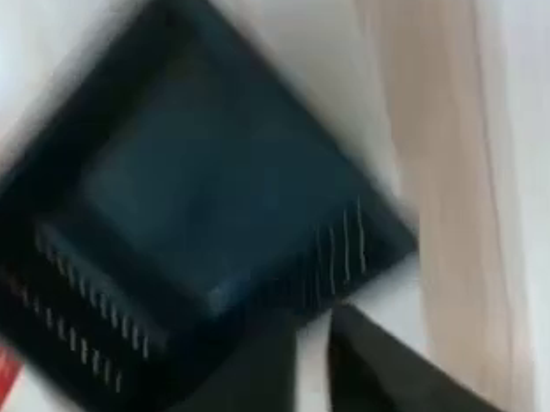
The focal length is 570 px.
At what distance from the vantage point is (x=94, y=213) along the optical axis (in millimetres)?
271

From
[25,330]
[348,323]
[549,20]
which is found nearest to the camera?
[348,323]

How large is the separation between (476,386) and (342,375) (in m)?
0.201

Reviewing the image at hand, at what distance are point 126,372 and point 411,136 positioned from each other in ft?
0.566

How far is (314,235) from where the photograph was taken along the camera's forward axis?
0.253 metres

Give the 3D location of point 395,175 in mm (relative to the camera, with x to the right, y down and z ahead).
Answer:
(50, -12, 239)

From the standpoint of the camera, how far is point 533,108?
21.9 centimetres

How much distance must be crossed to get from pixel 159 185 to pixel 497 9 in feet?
0.506

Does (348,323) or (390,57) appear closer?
(348,323)

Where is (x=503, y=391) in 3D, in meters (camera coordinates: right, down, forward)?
(0.107, 0.087, 0.266)

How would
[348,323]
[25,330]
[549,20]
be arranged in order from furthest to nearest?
[25,330] → [549,20] → [348,323]

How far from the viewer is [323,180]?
0.243 m

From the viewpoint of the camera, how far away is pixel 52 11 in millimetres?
242

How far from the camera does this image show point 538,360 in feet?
0.840

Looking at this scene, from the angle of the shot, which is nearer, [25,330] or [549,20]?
[549,20]

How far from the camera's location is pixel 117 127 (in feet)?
0.822

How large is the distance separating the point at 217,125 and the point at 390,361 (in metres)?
0.178

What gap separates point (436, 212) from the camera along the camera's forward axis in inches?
9.48

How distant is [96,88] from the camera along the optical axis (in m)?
0.210

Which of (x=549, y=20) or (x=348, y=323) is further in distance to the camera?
(x=549, y=20)

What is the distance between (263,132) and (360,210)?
5.2 cm

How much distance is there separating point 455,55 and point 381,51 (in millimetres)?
27

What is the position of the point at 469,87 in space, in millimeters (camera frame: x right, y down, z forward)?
(74, -45, 221)
